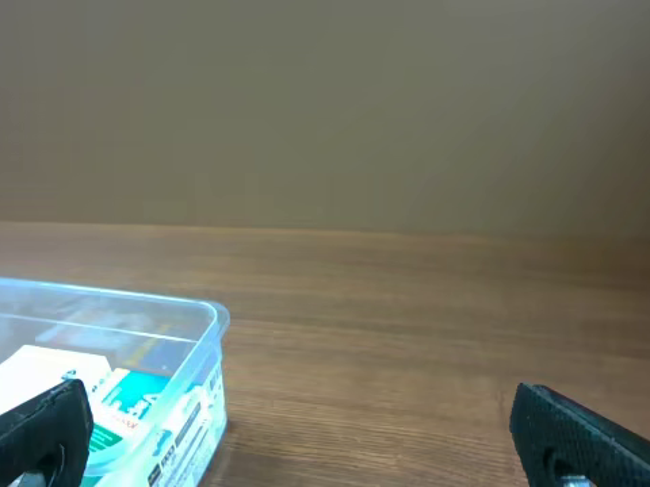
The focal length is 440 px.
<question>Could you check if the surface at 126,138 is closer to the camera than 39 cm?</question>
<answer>no</answer>
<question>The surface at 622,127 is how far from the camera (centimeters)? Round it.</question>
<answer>Maybe 54 cm.</answer>
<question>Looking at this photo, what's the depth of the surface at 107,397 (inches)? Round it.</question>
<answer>Its depth is about 12 in.</answer>
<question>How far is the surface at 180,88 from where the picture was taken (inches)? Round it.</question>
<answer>About 23 in.</answer>
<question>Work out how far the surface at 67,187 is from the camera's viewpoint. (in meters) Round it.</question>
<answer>Depth: 0.67 m.</answer>
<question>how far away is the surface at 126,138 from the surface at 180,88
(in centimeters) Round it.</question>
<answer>Approximately 12 cm.</answer>
